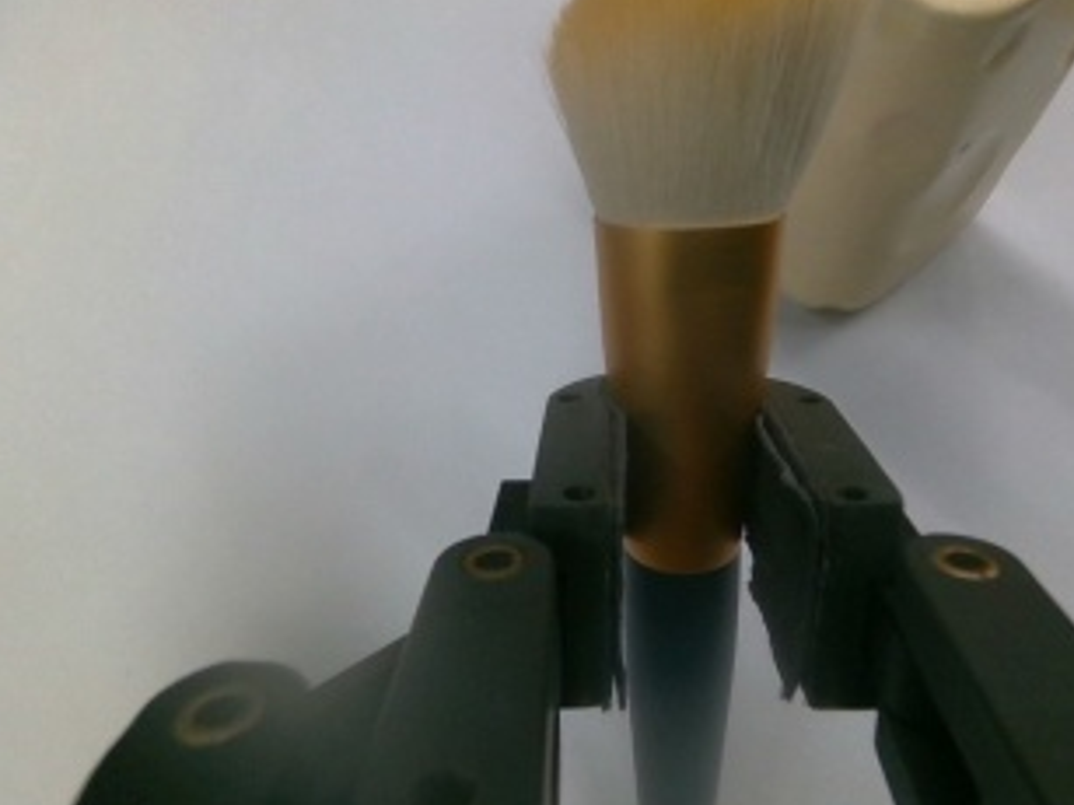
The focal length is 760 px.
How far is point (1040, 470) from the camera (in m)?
0.21
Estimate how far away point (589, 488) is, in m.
0.07
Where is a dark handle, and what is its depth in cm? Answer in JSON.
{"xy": [680, 673], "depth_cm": 9.8}
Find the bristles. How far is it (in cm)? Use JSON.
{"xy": [708, 96], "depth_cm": 6.9}
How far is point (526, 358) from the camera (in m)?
0.23
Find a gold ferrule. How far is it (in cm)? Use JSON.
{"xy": [687, 386], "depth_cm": 8.0}
